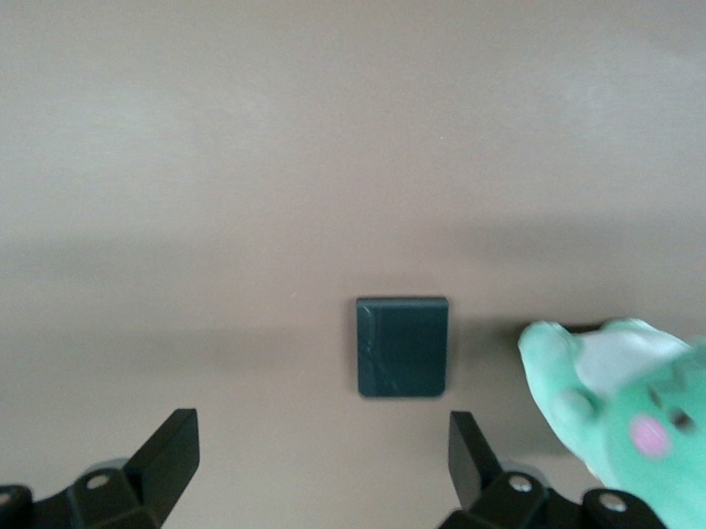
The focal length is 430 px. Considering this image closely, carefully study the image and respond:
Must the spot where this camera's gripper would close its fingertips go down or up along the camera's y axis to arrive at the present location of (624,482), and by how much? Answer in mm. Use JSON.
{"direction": "down", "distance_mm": 55}

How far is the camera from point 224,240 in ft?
1.108

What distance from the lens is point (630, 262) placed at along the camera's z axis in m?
0.334

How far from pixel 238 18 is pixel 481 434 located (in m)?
0.310

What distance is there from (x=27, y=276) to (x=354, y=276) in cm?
27.0

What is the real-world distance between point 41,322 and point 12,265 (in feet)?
0.170

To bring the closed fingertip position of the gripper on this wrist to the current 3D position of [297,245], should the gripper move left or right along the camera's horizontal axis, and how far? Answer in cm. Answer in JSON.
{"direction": "left", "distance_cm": 3.5}

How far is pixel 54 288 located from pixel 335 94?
0.911ft

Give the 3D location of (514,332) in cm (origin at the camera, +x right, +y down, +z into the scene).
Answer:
(13.1, 5.4, 35.0)

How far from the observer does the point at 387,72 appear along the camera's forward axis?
1.007ft

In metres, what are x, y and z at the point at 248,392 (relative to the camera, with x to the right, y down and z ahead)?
(-0.092, 0.109, 0.367)

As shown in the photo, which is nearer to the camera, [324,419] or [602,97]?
[602,97]

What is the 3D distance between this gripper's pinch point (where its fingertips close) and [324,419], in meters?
0.221

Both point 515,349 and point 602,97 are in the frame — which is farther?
point 515,349

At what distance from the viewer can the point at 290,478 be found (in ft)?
1.266

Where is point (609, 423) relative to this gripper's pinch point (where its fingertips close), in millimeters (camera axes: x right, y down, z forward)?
(151, 28, 70)

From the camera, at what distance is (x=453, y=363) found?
1.173ft

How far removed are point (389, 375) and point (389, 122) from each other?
0.657 feet

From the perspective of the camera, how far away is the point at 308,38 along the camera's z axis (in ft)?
0.994

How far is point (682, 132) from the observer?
1.023 feet

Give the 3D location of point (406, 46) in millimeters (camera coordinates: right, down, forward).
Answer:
(36, -157, 303)

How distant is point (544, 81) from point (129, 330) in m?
0.380

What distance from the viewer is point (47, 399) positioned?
1.224 feet

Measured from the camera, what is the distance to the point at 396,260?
13.33 inches
